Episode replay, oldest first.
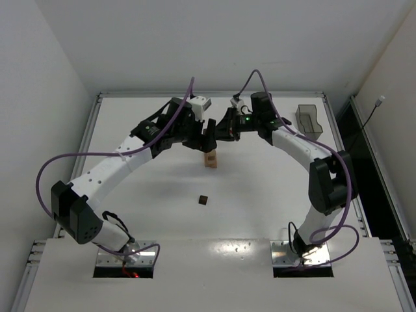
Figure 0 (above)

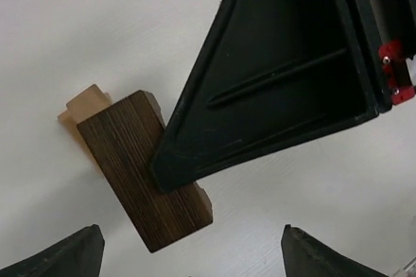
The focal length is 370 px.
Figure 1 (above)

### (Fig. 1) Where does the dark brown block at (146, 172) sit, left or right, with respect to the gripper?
Left

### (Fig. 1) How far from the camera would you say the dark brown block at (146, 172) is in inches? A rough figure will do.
6 inches

